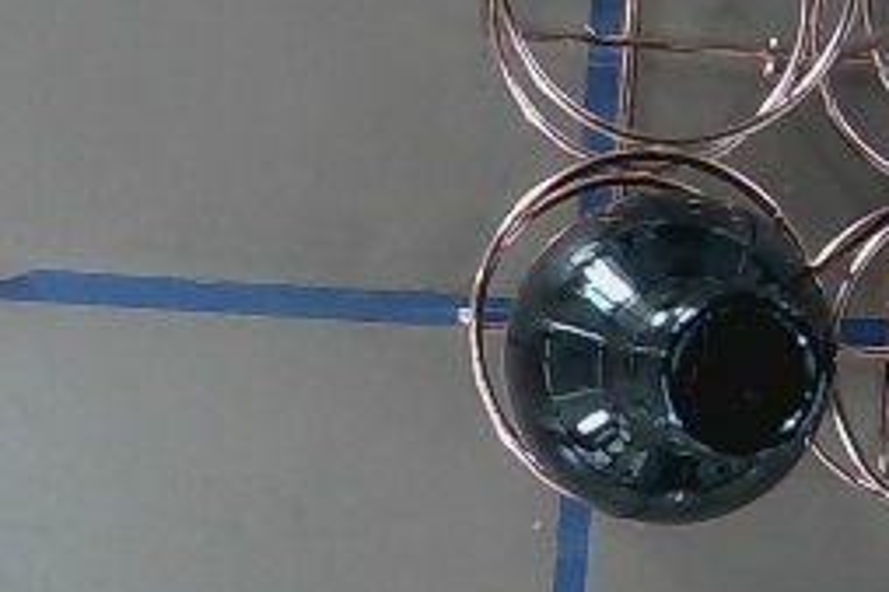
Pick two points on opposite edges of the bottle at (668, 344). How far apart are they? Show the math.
Physical size ≈ 7.1 cm
Edge pixels: (668, 190), (668, 520)
Size in pixels = 520 − 190 = 330 px
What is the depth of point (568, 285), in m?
0.340
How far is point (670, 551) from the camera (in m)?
0.511
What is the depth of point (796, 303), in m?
0.251
